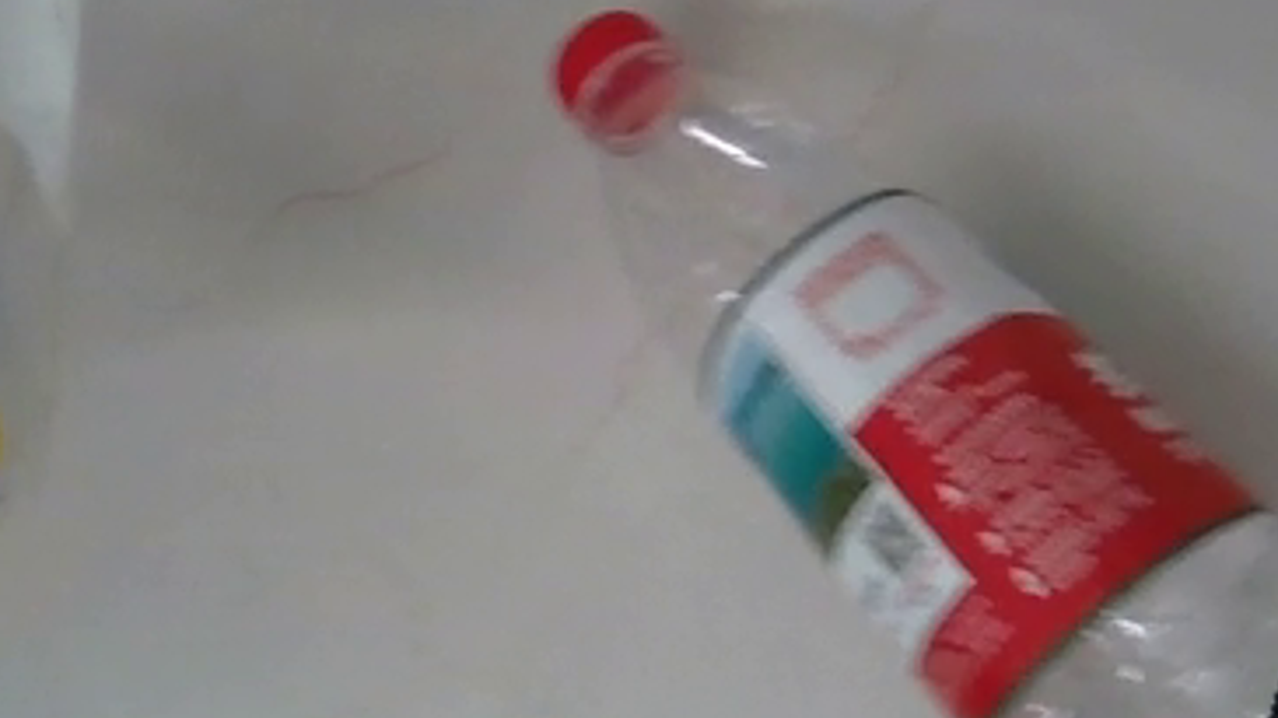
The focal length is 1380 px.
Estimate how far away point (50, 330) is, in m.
0.28
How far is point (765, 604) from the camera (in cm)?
31.9
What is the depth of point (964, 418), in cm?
24.5
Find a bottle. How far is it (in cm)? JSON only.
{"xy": [1062, 569], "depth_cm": 22.7}
